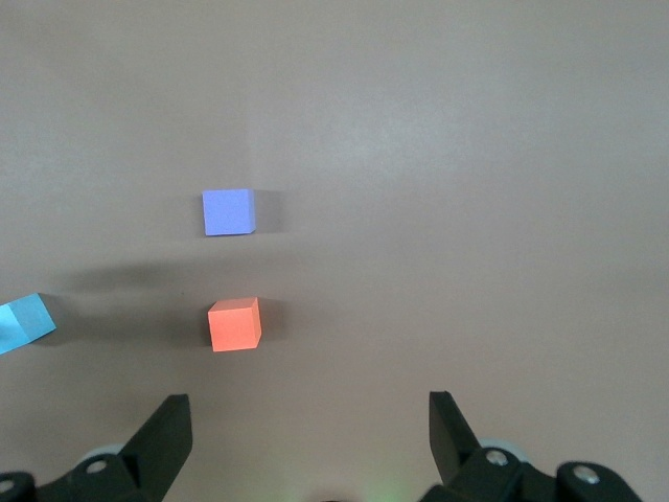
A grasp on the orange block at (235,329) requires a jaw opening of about 7 centimeters.
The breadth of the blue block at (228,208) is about 7 centimeters.
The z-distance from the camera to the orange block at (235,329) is 57 centimeters.
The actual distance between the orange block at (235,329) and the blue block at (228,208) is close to 17 centimeters.
